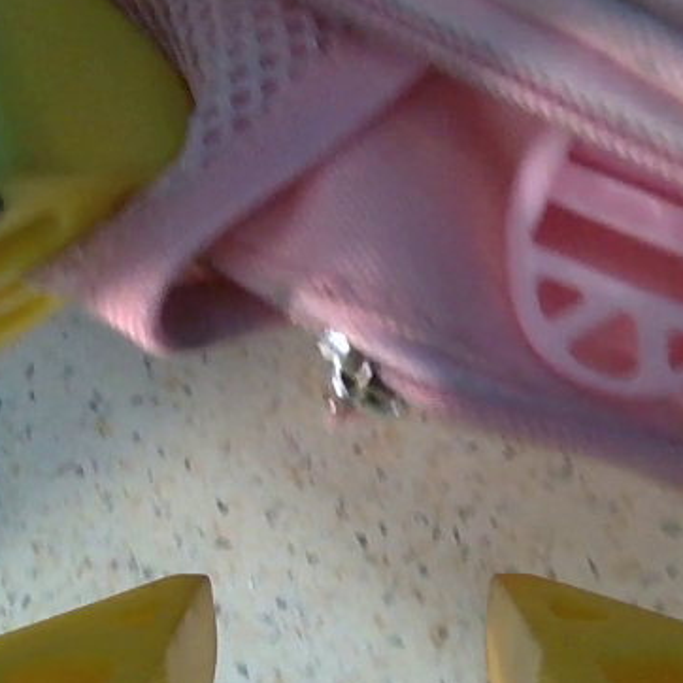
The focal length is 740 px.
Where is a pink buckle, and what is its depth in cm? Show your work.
Pixel: (644, 293)
Endpoints: (590, 386), (677, 198)
Apparent span = sqrt((677 - 590)**2 + (386 - 198)**2) = 207 px
Actual span ~ 2.2 cm
Distance from the camera = focal length * actual span / apparent span = 740 * 2.2 / 207 = 7.9 cm
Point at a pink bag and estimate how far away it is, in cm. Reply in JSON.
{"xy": [551, 200], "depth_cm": 7.8}
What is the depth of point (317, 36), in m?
0.079
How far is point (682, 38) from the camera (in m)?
0.066
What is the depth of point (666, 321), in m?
0.078
